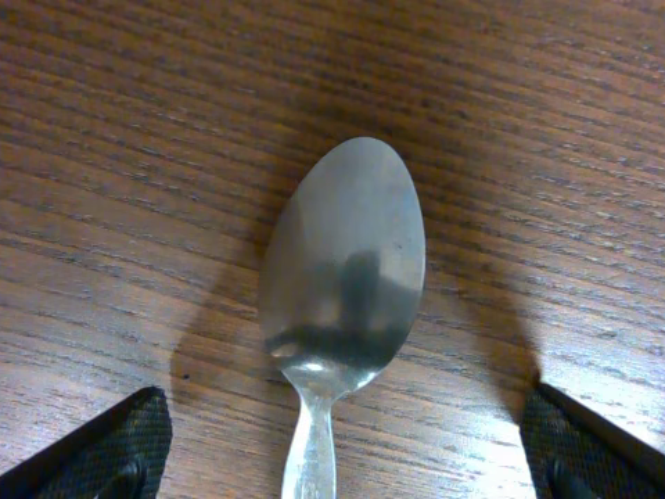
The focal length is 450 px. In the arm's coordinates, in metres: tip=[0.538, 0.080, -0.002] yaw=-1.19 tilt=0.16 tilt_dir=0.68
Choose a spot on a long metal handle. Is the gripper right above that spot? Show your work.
Long metal handle: at (309, 476)
Where the gripper would land: (344, 409)
Offset right in the image ≈ -0.007 m
Offset up in the image ≈ -0.009 m
Image right, in the arm's axes = (cos(yaw), sin(yaw)) = (cos(-1.19), sin(-1.19)) = (0.372, -0.928)
Image up, in the arm's axes = (-sin(yaw), cos(yaw)) = (0.928, 0.372)
Move = offset right × image right + offset up × image up = -0.007 × (0.372, -0.928) + (-0.009) × (0.928, 0.372) = (-0.011, 0.003) m
Target = tip + move = (0.538, 0.080) + (-0.011, 0.003) = (0.527, 0.083) m
Distance to move = √((-0.011)² + 0.003²) = 0.011 m
Lined up (within 0.02 m)? 0.011 < 0.02, so yes
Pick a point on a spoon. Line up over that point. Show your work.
Spoon: at (342, 269)
Where the gripper would land: (344, 409)
Offset right in the image ≈ 0.000 m
Offset up in the image ≈ 0.035 m
Image right, in the arm's axes = (cos(yaw), sin(yaw)) = (cos(-1.19), sin(-1.19)) = (0.372, -0.928)
Image up, in the arm's axes = (-sin(yaw), cos(yaw)) = (0.928, 0.372)
Move = offset right × image right + offset up × image up = 0.000 × (0.372, -0.928) + 0.035 × (0.928, 0.372) = (0.032, 0.013) m
Target = tip + move = (0.538, 0.080) + (0.032, 0.013) = (0.570, 0.093) m
Distance to move = √(0.032² + 0.013²) = 0.035 m
Lined up before moving (within 0.02 m)? 0.035 ≥ 0.02, so no
